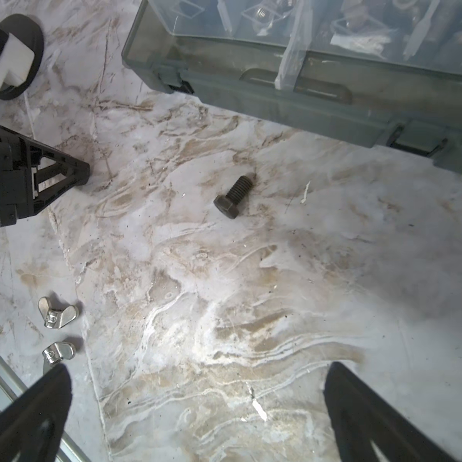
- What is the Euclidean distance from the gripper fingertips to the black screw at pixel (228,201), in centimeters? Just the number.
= 14.1
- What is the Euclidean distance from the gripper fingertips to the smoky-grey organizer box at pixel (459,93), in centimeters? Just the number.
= 24.5
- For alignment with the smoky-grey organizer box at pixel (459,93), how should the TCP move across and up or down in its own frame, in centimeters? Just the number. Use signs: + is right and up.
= 18.1, 8.6
